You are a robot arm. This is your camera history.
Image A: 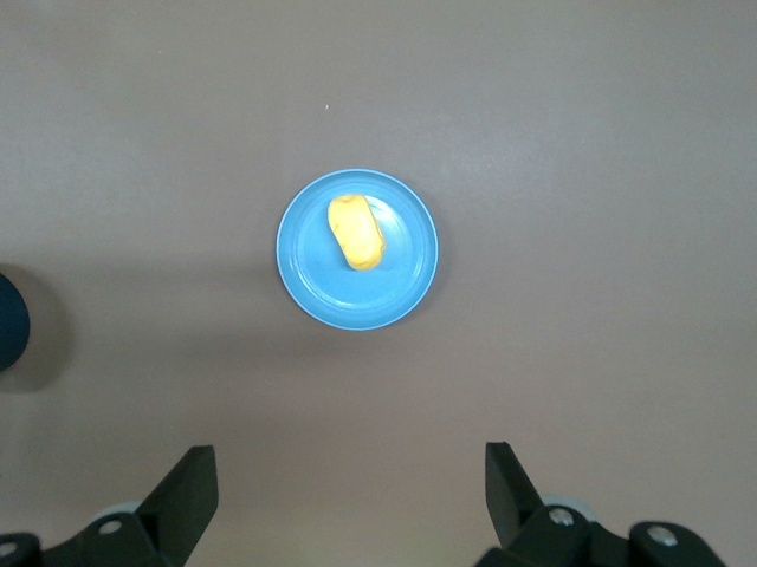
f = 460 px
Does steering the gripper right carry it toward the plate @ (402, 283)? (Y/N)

Y

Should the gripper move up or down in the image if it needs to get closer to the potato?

up

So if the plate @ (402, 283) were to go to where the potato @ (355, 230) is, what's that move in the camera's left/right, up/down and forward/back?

left by 5.6 cm; up by 6.0 cm; back by 5.5 cm

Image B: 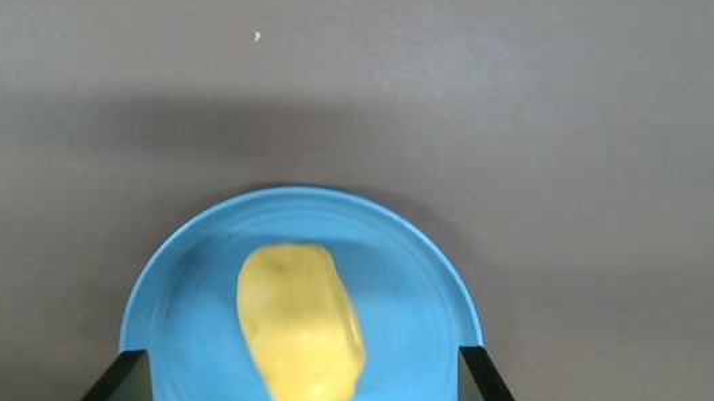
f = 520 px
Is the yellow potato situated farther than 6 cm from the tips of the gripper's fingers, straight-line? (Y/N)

Y

